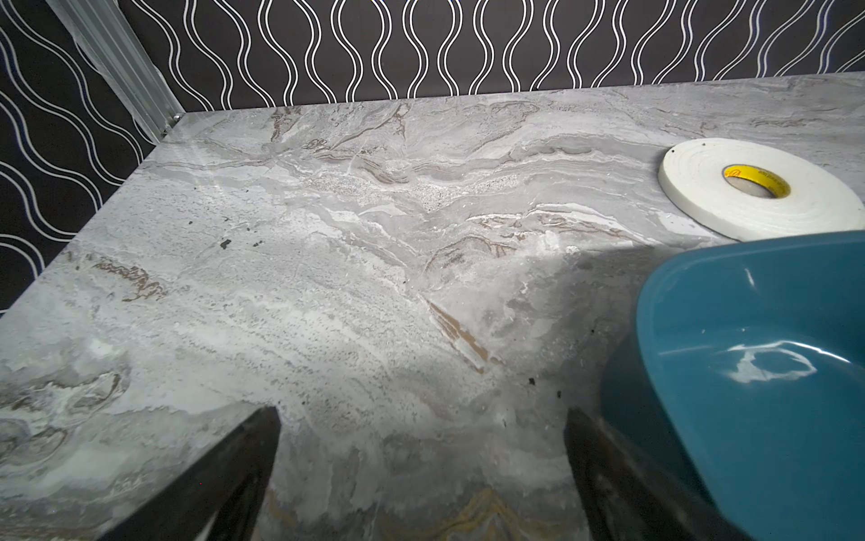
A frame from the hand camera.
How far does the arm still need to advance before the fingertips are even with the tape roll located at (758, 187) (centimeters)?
It's 18cm.

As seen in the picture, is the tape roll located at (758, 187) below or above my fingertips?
In the picture, the tape roll located at (758, 187) is above the fingertips.

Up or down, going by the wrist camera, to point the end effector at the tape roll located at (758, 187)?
Go up to aim at the tape roll located at (758, 187).

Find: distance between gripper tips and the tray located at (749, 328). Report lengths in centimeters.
17cm in a straight line.

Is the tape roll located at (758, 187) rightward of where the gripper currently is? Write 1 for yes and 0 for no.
1

